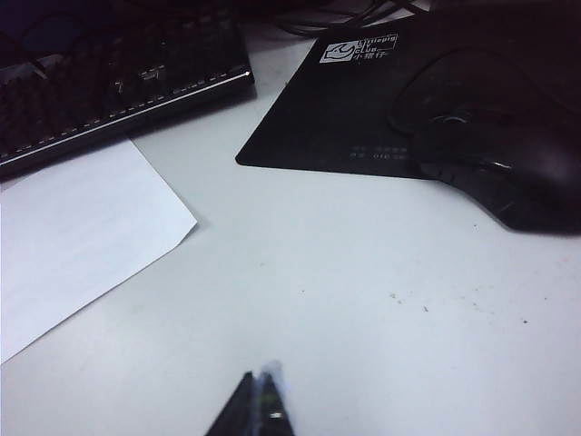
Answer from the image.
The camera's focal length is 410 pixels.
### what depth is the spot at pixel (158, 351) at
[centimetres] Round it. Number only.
23

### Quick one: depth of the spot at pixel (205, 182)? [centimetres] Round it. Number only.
33

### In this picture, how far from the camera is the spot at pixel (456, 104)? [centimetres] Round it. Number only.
31

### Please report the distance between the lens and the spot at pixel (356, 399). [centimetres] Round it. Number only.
19

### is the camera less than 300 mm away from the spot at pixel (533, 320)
yes

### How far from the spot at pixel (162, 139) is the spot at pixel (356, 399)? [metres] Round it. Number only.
0.30

